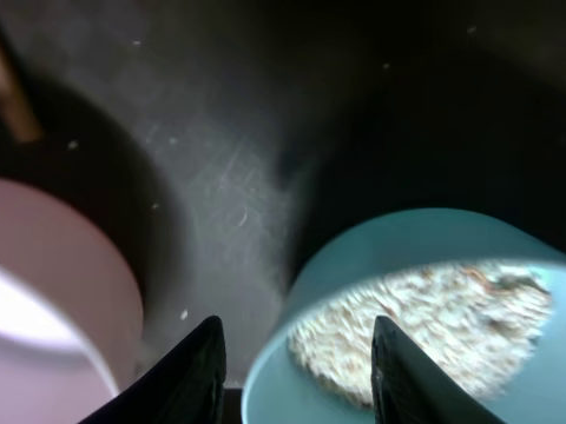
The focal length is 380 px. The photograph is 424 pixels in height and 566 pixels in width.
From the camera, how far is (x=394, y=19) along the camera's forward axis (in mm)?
102

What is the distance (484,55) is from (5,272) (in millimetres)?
137

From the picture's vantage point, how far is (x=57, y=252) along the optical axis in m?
0.112

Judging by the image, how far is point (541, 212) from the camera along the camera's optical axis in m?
0.125

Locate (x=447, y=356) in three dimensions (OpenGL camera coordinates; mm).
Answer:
(66, -58, -152)

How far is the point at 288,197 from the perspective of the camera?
0.130 m

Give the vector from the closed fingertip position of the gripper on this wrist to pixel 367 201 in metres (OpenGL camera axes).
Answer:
(0.026, 0.038, -0.034)

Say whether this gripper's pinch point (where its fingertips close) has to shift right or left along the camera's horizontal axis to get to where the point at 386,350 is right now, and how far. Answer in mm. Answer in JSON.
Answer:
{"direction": "right", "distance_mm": 21}

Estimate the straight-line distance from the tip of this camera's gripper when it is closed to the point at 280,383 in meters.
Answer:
0.050

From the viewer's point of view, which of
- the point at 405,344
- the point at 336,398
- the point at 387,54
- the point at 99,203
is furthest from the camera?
the point at 336,398

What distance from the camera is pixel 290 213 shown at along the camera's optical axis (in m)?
0.133

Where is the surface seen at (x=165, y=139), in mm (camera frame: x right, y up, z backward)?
(-38, 23, -124)

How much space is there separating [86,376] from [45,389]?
1.9 cm

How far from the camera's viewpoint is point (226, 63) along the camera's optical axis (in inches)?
4.37

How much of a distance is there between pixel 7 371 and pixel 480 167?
207 millimetres

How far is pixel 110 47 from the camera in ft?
0.366

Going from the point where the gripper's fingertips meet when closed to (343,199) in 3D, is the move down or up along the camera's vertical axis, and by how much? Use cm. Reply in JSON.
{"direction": "up", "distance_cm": 3.9}

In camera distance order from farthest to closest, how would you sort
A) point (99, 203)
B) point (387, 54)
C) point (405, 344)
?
point (99, 203) → point (387, 54) → point (405, 344)

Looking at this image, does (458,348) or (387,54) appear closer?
(387,54)

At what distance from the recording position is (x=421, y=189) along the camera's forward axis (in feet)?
0.409

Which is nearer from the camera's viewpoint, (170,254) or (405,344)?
(405,344)

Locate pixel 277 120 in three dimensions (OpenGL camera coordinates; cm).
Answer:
(-0.2, 2.8, -11.8)

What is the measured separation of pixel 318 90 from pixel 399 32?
2.7 cm

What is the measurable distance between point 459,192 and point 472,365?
0.077 m

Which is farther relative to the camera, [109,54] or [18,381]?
[18,381]

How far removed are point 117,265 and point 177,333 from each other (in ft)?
0.150

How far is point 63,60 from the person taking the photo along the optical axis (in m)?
0.114
